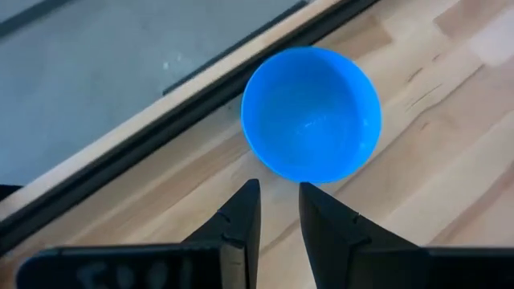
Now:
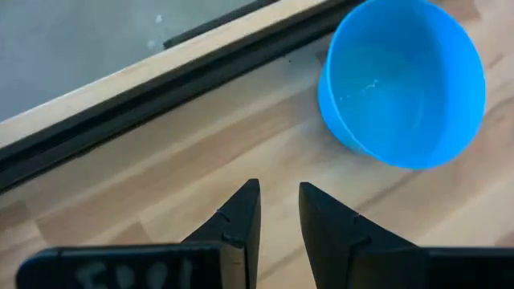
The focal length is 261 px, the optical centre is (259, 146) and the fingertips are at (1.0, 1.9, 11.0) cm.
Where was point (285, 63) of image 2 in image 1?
[225, 110]
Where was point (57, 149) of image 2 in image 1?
[71, 194]
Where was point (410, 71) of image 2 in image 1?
[328, 100]
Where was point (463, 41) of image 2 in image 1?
[356, 73]
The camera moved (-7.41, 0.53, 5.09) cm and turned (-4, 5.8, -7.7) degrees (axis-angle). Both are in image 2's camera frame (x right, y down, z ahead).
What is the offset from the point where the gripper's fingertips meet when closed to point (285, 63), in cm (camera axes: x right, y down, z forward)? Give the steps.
In image 1: (225, 110)
Lens distortion: small
Corrected for the turn = (225, 110) rotated by (4, -5.8, 7.7) degrees = (204, 84)
Parallax in x = 204 − 285 = -81 px
Pixels from centre = 204 − 259 = -55 px
Depth = (focal length × move right − pixels from centre × move ahead) ÷ parallax = (261 × (-7.41) − (-55) × 5.09) ÷ (-81) = (-1934.01 − (-279.95)) ÷ (-81) = -1654.06 ÷ (-81) = 20.4 cm
Right of the camera = (x − centre x) × depth ÷ focal length = (285 − 259) × 20.4 ÷ 261 = 2.0 cm
Down from the camera = (y − centre y) × depth ÷ focal length = (63 − 146) × 20.4 ÷ 261 = -6.5 cm
Offset = (right, down, depth) − fingertips = (2.0, -6.5, 20.4) − (1.0, 1.9, 11.0) = (1.0, -8.4, 9.4) cm
Would the fingertips close on that exact spot? no
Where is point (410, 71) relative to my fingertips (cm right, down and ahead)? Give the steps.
In image 1: (328, 100)
Lens distortion: small
Corrected for the turn = (328, 100) rotated by (4, -5.8, 7.7) degrees = (308, 90)
Parallax in x = 308 − 410 = -102 px
Pixels from centre = 308 − 259 = 49 px
Depth = (focal length × move right − pixels from centre × move ahead) ÷ parallax = (261 × (-7.41) − 49 × 5.09) ÷ (-102) = (-1934.01 − 249.41) ÷ (-102) = -2183.42 ÷ (-102) = 21.4 cm
Right of the camera ≈ 12.6 cm
Down from the camera ≈ -6.3 cm
Offset = (right, down, depth) − fingertips = (12.6, -6.3, 21.4) − (1.0, 1.9, 11.0) = (11.6, -8.2, 10.4) cm
Would the fingertips close on that exact spot? no
